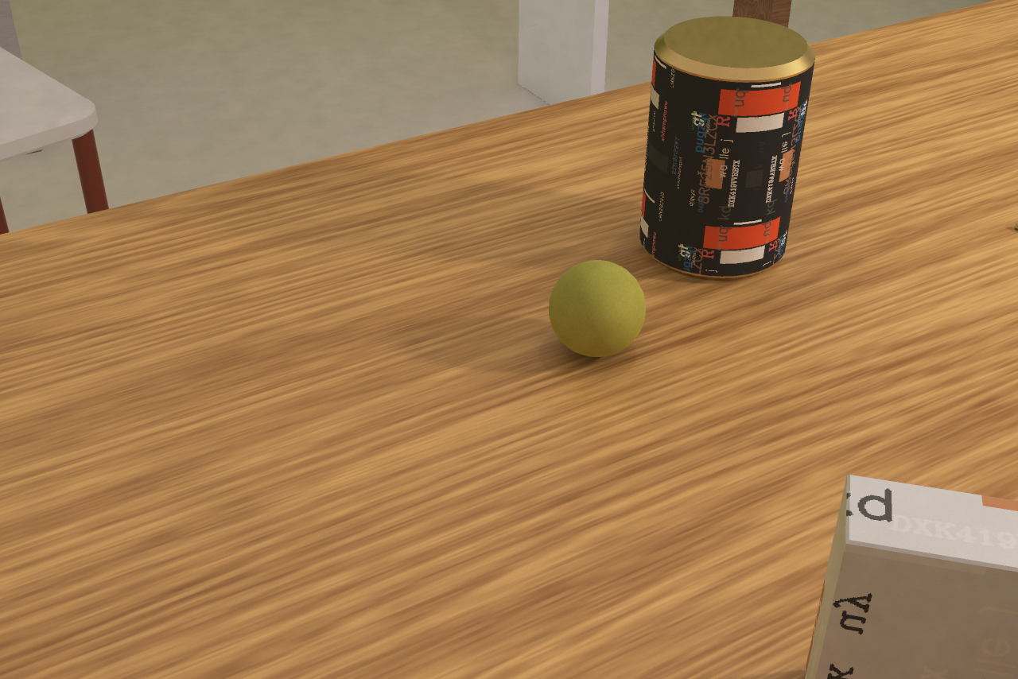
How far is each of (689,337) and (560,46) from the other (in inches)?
81.89

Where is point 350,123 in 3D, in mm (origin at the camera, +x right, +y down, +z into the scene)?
(-334, -455, 2575)

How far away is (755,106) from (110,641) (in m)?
0.35

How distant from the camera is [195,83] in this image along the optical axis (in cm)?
274.7

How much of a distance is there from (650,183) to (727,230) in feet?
0.15

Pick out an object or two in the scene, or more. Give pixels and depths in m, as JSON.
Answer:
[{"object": "ball", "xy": [596, 308], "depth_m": 0.519}]

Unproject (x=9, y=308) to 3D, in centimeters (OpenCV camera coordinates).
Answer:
(-23.5, -1.5, 57.6)

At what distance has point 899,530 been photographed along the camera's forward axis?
33.4cm

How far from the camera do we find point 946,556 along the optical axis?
326 mm

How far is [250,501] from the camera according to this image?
46.6 centimetres

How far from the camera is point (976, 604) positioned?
331 mm

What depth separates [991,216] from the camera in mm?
657

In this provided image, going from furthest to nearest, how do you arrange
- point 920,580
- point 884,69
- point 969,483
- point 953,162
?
point 884,69, point 953,162, point 969,483, point 920,580

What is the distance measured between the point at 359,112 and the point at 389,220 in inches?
80.11

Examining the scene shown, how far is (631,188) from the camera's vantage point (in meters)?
0.68

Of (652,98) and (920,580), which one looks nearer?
(920,580)

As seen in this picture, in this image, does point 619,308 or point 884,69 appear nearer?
point 619,308

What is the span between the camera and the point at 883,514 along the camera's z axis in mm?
339
